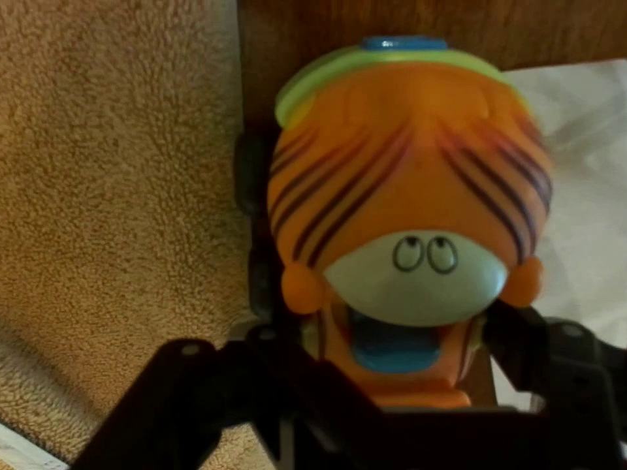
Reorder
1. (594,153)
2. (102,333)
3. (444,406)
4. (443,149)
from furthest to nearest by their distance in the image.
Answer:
(102,333) > (594,153) > (444,406) > (443,149)

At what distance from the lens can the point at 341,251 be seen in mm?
122

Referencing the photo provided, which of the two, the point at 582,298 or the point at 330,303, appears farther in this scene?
the point at 582,298

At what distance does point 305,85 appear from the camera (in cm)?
13.1

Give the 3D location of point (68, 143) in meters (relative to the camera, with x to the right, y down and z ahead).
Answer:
(-0.081, -0.030, 0.157)

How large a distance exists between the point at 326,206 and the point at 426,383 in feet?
0.21

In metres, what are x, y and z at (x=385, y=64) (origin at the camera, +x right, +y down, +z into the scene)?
(0.019, -0.044, 0.125)

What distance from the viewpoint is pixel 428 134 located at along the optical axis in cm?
11.6

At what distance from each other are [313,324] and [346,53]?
7.7cm

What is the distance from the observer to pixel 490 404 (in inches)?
9.07

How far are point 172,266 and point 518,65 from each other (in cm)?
14.0

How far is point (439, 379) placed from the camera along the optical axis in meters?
0.15

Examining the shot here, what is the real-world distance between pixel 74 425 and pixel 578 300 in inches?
8.45

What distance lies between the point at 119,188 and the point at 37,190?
0.090 ft

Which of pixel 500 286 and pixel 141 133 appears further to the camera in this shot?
pixel 141 133

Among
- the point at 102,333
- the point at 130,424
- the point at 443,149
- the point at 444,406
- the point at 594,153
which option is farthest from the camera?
the point at 102,333

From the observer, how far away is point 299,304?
130mm

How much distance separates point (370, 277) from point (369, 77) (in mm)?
51

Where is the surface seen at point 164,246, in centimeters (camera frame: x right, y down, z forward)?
(-5.6, 0.4, 17.9)

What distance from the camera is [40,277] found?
7.10 inches

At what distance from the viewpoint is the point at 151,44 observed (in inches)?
5.69

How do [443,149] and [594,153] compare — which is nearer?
[443,149]

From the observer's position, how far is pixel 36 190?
16.4 cm
